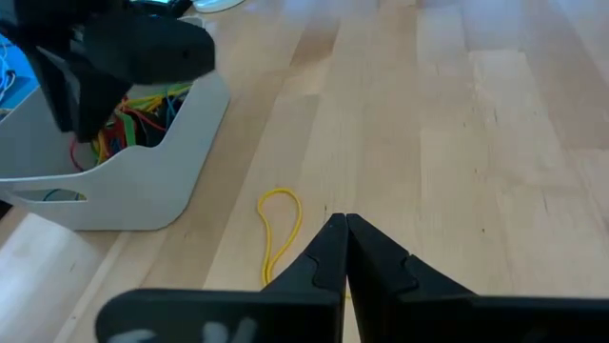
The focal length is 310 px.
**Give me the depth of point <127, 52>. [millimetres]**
148 millimetres

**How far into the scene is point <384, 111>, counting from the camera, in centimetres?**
27.5 centimetres

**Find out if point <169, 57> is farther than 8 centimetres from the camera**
Yes

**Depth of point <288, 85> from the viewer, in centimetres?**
33.1 centimetres

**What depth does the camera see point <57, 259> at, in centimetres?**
24.4 centimetres

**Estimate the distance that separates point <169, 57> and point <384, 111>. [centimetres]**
18.2 centimetres

